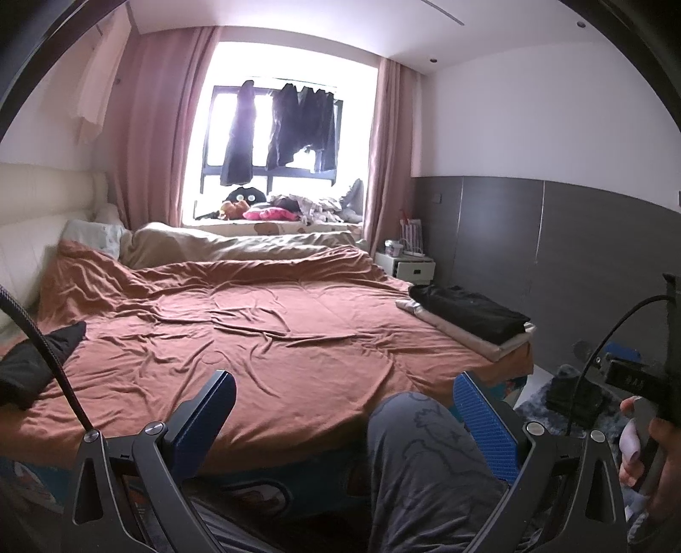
1. Looking at this photo, what's the depth of pixel (337, 90)?
84.4 in
2. How much greater is the camera distance to pixel (180, 288) than to the folded black garment at pixel (470, 313)?
10.0 in
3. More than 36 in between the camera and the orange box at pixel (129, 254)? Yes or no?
This photo doesn't show any orange box.
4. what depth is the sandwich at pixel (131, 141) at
I can't answer that: there isn't a sandwich in the photo.
5. At what distance from the camera does the rust-brown duvet at pixel (256, 323) appear?
28.4 in
